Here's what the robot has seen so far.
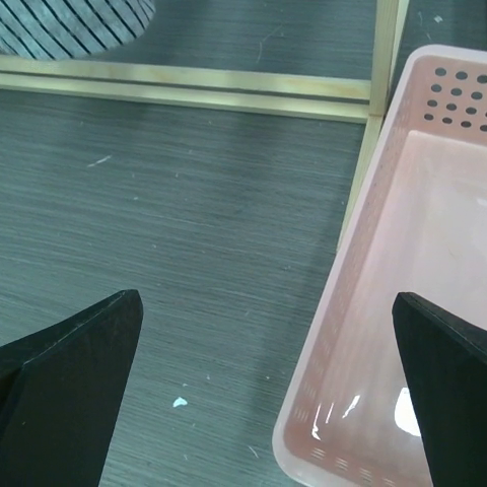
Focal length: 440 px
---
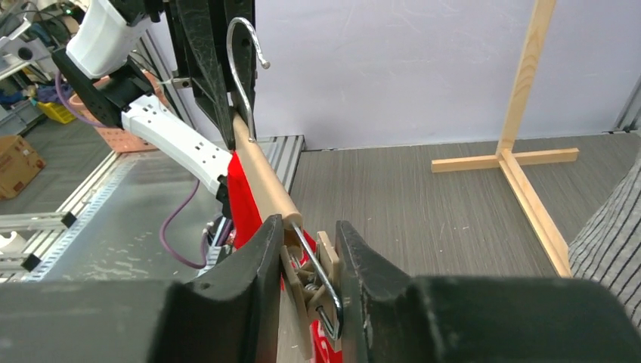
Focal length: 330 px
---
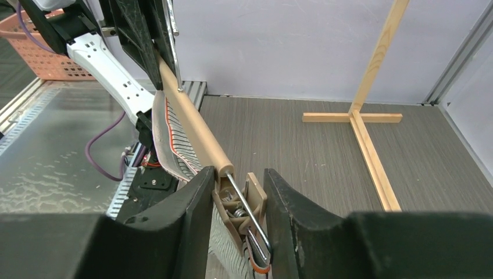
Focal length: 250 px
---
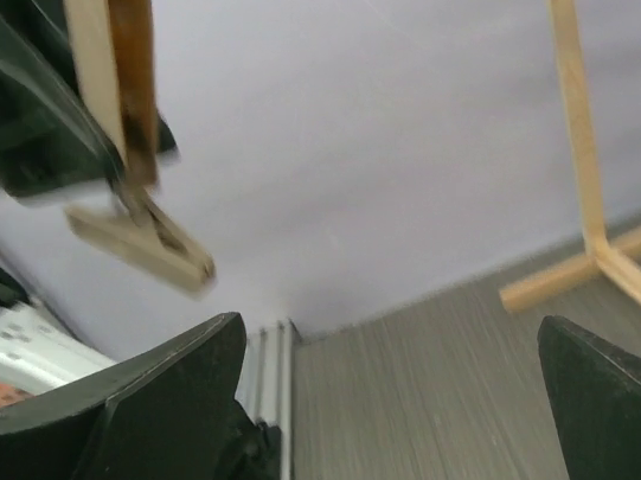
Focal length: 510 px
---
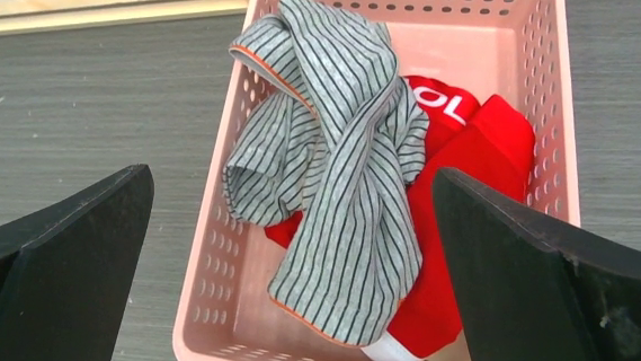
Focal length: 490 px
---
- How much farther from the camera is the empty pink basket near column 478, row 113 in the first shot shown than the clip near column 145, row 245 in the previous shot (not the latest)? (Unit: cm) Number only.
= 14.6
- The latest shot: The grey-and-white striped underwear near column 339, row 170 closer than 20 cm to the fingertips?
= yep
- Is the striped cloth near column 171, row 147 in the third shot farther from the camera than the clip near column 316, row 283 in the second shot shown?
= yep
